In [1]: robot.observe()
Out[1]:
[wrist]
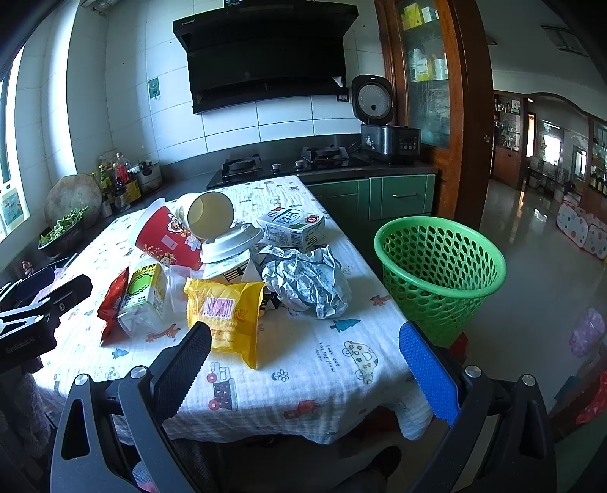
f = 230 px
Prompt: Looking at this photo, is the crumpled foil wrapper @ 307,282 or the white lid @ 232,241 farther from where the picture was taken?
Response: white lid

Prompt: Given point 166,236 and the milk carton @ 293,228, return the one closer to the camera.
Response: point 166,236

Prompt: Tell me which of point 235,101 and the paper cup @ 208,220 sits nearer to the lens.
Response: paper cup @ 208,220

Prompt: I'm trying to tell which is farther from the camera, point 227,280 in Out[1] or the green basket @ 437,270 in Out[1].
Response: green basket @ 437,270 in Out[1]

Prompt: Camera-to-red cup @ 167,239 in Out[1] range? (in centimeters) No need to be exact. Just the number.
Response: 28

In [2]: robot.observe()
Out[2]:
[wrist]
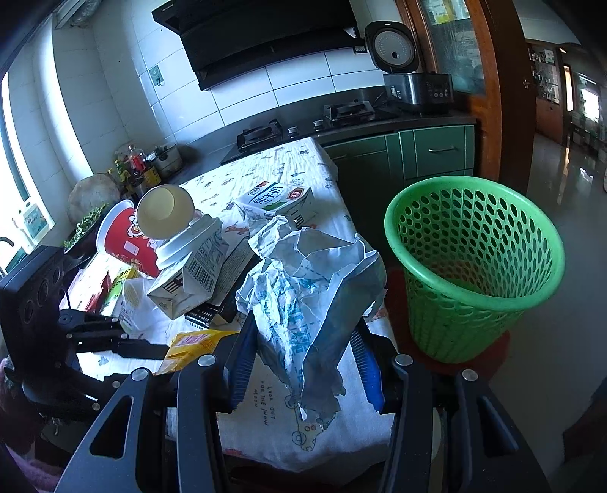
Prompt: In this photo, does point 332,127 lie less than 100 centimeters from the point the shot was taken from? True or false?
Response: true

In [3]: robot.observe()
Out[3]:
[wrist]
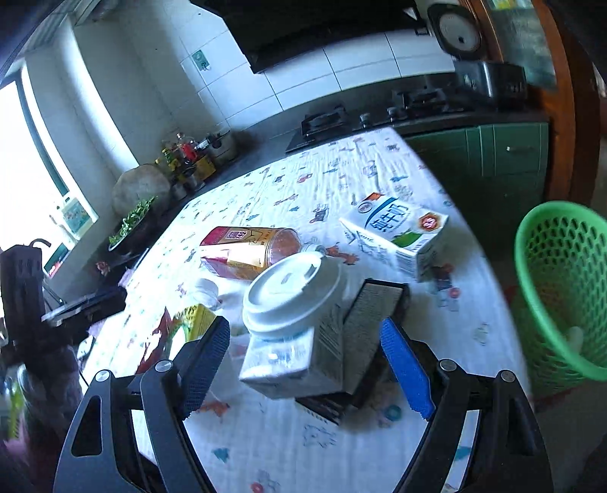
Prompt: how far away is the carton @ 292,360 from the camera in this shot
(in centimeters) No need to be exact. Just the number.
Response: 13

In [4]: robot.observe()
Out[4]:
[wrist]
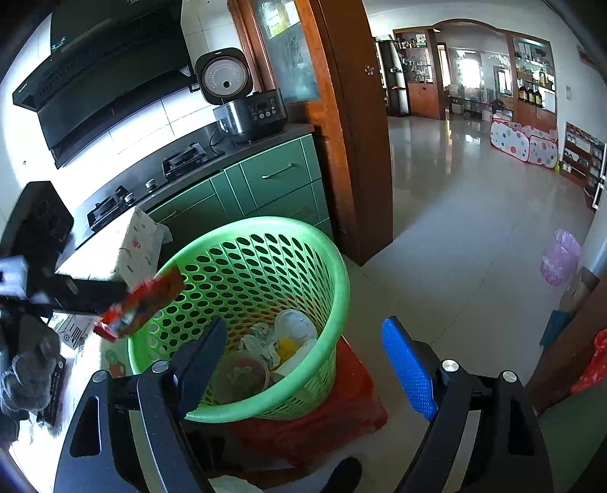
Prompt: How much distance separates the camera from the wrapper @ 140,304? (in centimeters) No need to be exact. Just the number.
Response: 17

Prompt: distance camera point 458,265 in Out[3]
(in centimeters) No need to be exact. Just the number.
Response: 20

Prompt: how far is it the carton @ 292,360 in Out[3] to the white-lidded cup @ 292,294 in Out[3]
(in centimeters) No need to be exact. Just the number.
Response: 4

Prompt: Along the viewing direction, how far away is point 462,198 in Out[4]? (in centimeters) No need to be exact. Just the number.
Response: 150

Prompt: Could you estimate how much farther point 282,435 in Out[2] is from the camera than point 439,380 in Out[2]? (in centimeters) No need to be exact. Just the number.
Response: 6

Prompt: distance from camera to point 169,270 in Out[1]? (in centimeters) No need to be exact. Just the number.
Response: 37

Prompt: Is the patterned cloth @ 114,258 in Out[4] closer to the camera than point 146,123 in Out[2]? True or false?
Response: true

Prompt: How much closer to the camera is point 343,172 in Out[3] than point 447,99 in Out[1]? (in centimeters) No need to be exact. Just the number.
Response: 35

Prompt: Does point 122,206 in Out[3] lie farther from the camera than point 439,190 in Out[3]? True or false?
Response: true

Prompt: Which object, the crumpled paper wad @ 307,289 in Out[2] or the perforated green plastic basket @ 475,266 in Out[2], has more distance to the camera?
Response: perforated green plastic basket

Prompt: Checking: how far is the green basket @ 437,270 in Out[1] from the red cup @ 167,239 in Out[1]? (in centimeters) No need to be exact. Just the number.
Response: 58

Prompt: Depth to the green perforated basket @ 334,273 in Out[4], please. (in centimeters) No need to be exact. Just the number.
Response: 22

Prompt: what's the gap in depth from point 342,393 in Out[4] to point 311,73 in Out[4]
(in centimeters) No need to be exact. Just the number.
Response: 40

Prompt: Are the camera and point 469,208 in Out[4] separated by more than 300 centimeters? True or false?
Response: false

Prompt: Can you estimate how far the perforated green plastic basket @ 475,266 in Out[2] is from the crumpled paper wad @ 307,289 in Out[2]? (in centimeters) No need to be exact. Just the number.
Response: 45

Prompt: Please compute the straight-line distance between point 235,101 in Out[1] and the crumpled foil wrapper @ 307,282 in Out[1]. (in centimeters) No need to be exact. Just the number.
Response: 127

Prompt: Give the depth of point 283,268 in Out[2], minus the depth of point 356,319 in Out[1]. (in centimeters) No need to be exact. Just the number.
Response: -14

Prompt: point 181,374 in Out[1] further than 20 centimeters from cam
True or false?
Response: false

